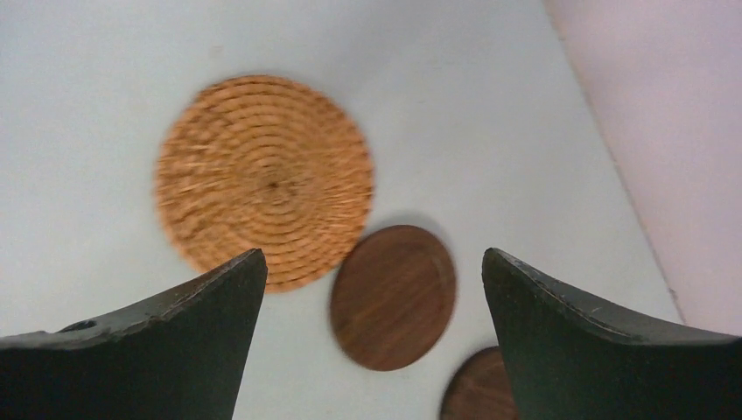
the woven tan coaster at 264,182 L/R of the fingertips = left
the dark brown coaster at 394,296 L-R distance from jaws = 1.3 centimeters right
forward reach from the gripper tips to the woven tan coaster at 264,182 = 4.6 centimeters
